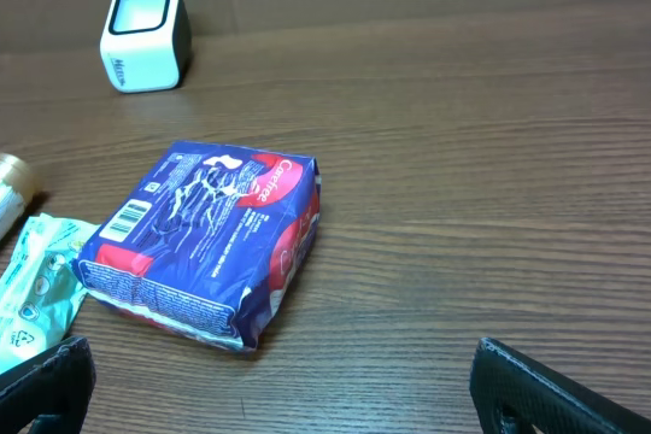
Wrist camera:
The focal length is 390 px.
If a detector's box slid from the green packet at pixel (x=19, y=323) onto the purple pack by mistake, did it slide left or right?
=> right
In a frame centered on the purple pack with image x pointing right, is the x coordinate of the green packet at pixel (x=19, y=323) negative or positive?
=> negative
